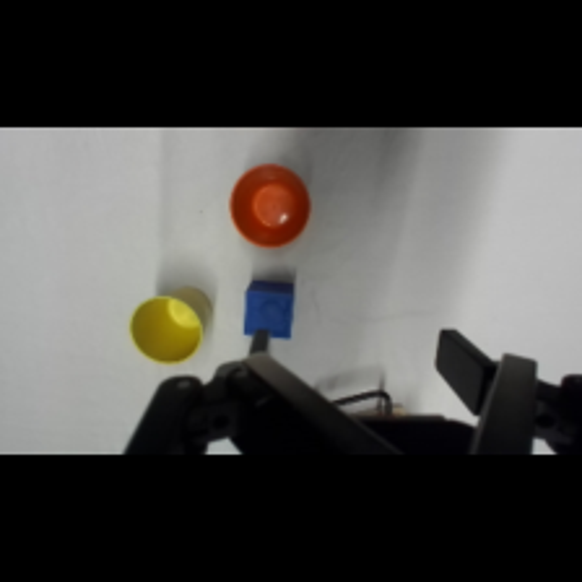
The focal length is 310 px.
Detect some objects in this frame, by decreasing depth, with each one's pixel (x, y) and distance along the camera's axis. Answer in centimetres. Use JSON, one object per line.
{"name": "yellow cup", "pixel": [170, 328], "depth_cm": 41.2}
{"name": "orange bowl", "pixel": [271, 206], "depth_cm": 38.6}
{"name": "blue block", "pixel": [268, 302], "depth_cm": 37.6}

